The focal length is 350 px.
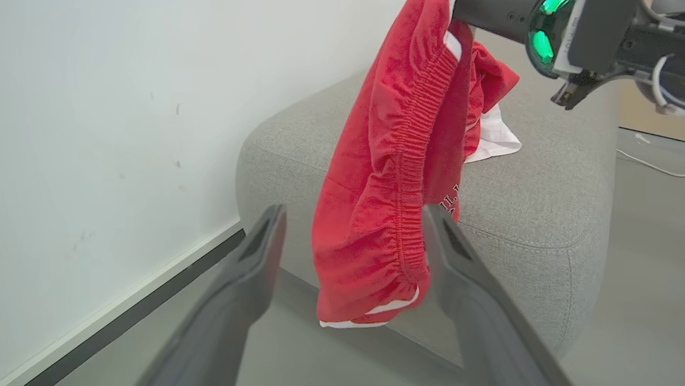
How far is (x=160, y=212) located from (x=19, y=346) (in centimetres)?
28.4

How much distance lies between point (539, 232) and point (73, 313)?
70.3 centimetres

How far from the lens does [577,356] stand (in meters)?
0.568

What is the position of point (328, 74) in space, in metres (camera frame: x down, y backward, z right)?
(-0.311, -0.898, -0.034)

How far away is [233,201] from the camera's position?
0.761 meters

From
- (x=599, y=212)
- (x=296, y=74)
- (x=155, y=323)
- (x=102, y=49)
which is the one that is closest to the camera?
(x=599, y=212)

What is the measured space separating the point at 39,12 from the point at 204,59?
239mm

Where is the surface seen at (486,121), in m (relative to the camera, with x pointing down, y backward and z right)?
(-0.104, -0.484, 0.209)

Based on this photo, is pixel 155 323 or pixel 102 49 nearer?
pixel 102 49

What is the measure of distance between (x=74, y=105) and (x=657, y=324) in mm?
1079

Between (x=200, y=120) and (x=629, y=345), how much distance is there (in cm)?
90.7

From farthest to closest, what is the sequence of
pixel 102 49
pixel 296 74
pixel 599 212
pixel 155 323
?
pixel 296 74 → pixel 155 323 → pixel 102 49 → pixel 599 212

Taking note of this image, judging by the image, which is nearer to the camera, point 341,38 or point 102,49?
point 102,49

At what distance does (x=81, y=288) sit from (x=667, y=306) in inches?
43.75

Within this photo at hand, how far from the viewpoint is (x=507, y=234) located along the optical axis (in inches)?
14.82

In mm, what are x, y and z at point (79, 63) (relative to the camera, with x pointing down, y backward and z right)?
(-178, -462, -359)

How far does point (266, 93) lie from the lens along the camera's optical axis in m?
0.750

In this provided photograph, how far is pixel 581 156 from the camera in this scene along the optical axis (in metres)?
0.462

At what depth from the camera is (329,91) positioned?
672 millimetres

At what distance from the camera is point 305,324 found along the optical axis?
0.638 m

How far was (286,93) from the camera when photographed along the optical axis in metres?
0.797

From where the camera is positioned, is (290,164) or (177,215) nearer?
(290,164)

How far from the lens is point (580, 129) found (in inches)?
20.33
